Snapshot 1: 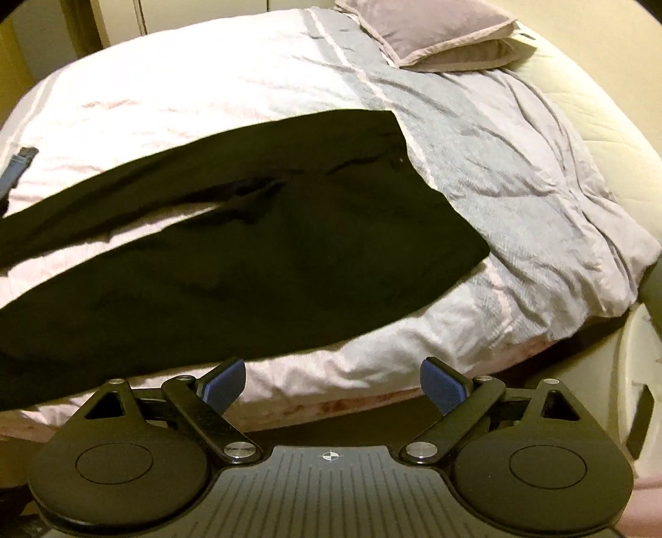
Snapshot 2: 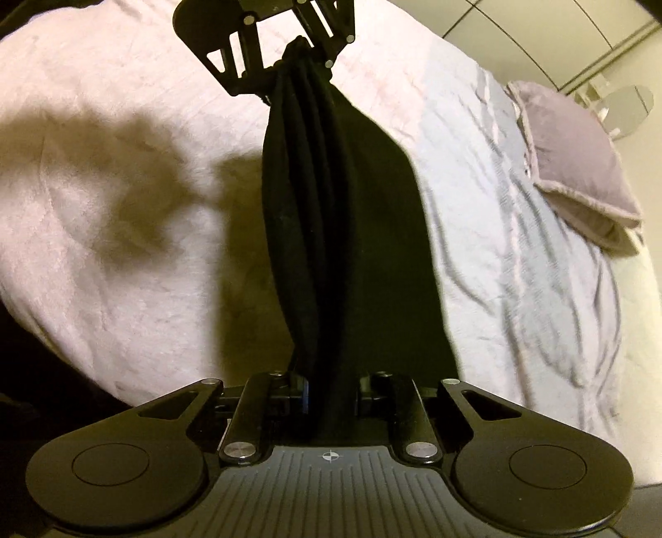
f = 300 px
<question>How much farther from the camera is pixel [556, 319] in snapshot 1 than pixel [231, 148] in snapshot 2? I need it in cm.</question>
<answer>13.5 cm</answer>
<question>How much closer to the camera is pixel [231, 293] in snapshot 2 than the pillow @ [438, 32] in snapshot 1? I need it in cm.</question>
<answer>38.9 cm</answer>
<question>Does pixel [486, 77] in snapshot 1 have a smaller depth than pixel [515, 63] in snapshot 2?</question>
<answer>Yes</answer>
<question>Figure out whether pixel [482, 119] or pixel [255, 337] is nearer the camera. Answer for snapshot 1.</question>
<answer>Pixel [255, 337]</answer>
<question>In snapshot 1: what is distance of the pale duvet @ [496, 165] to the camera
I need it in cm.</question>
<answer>54.2 cm</answer>
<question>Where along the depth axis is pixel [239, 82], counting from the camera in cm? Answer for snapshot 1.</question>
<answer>64.3 cm</answer>
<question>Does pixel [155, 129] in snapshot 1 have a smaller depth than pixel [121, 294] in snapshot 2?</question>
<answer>No</answer>
